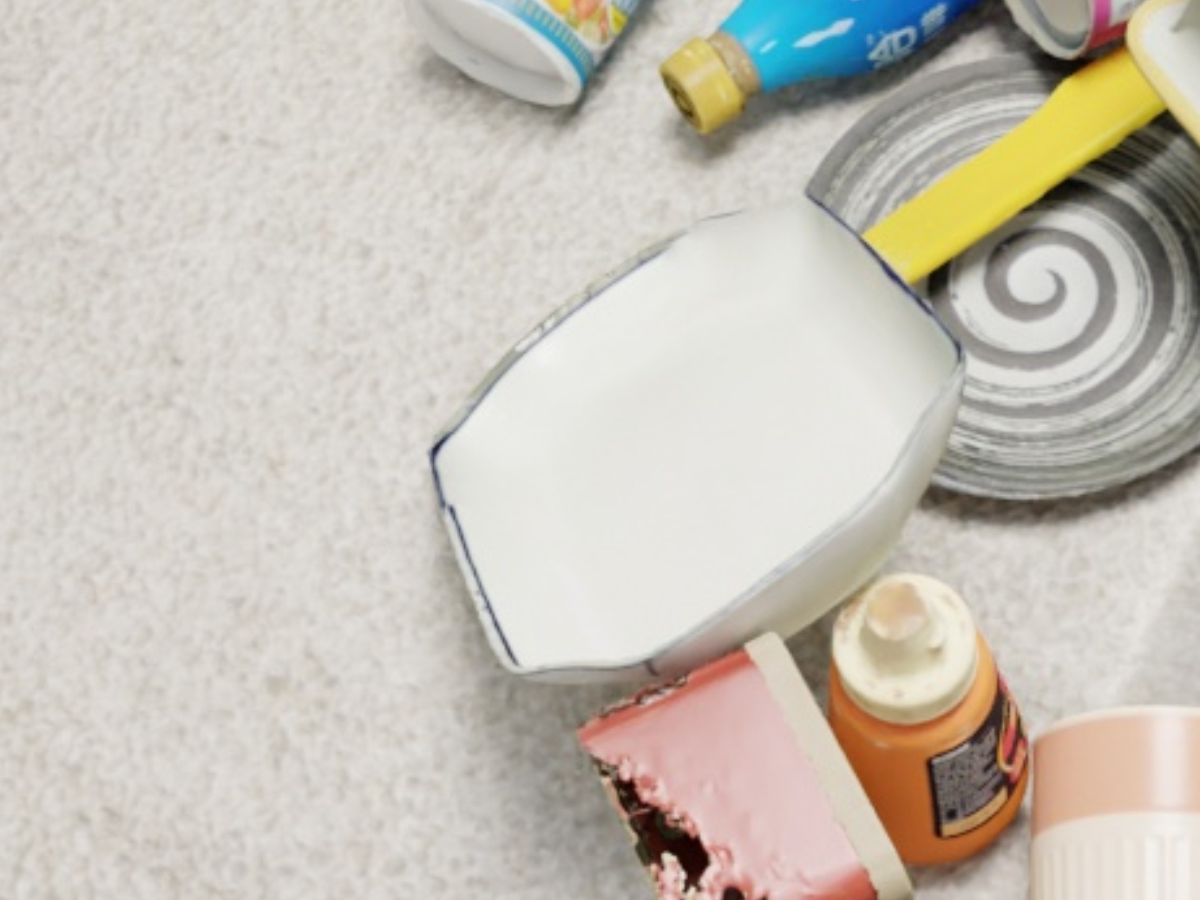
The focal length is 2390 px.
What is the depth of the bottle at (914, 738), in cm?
71.7
